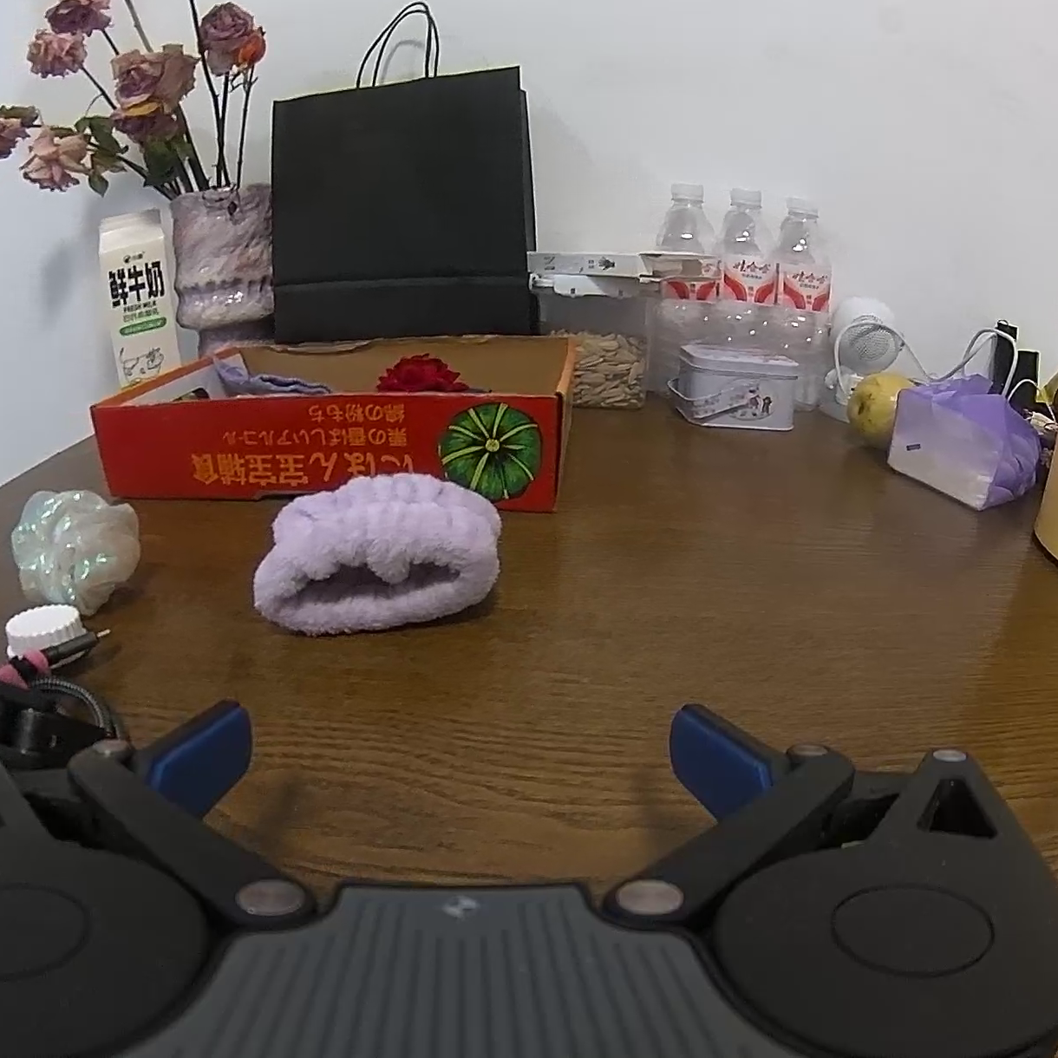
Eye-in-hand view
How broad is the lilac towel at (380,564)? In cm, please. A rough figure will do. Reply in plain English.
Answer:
A grasp on the lilac towel at (380,564) requires a jaw opening of about 6 cm.
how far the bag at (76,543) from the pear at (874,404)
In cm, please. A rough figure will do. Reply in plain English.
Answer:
The bag at (76,543) and the pear at (874,404) are 58 cm apart.
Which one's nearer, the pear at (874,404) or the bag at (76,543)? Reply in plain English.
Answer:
Of the pear at (874,404) and the bag at (76,543), the shallower in depth is the bag.
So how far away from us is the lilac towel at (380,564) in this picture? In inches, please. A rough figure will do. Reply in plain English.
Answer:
Along the camera's viewing axis, the lilac towel at (380,564) is 9 in out.
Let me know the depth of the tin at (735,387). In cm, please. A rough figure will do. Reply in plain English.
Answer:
The z-distance from the camera to the tin at (735,387) is 52 cm.
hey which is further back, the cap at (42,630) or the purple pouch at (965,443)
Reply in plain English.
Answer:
Of the cap at (42,630) and the purple pouch at (965,443), the camera is farther from the purple pouch.
